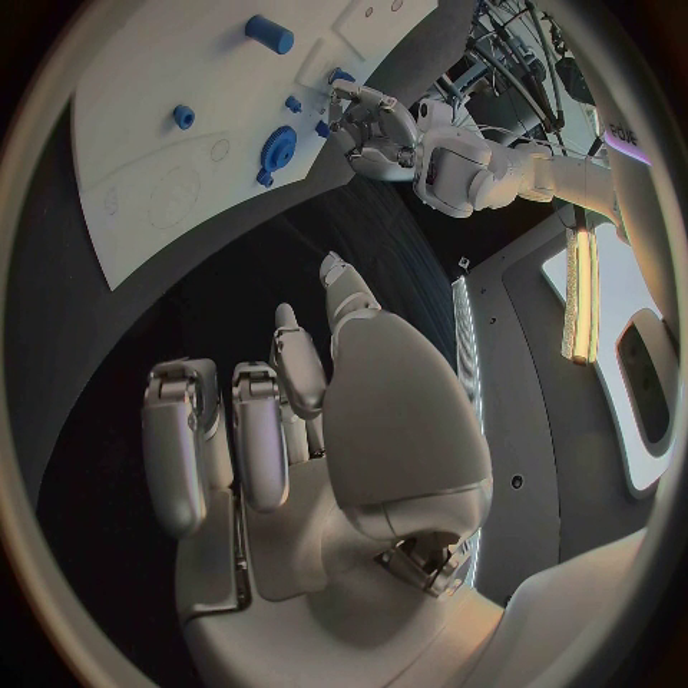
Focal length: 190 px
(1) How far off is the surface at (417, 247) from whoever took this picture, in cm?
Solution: roughly 200.5 cm
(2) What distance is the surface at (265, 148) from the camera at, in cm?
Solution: roughly 19.3 cm
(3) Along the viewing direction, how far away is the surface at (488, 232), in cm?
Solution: roughly 202.8 cm
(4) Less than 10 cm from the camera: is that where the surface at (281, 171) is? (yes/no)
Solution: no
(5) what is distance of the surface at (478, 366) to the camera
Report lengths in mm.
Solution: roughly 1469 mm
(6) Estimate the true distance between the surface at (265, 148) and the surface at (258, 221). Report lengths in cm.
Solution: roughly 19.4 cm
